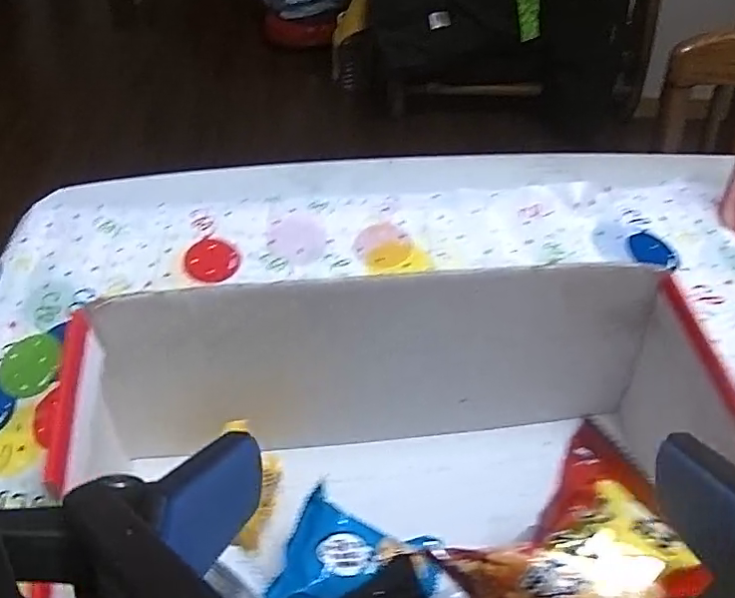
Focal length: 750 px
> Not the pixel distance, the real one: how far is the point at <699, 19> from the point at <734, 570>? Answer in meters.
2.38 m
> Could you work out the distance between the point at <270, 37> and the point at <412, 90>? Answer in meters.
0.72 m
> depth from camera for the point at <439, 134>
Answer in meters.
2.02 m
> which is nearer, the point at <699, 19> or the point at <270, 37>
the point at <699, 19>
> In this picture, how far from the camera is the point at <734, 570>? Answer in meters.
0.07 m
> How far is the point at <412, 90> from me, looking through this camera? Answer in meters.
2.02 m
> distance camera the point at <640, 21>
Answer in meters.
1.95 m
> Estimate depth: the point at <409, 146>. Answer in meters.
1.98 m
